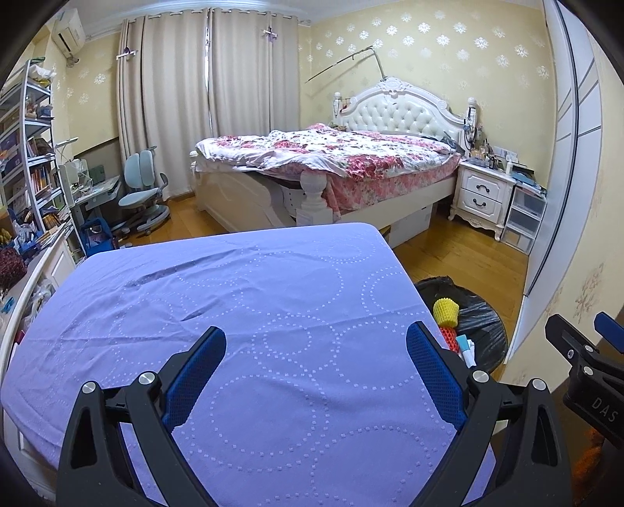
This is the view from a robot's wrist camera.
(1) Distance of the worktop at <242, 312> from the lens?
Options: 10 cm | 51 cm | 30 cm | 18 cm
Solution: 30 cm
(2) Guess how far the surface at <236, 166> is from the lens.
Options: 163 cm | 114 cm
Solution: 114 cm
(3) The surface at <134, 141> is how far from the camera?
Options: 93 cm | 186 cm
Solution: 186 cm
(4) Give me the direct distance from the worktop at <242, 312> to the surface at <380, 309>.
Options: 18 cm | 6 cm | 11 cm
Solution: 18 cm
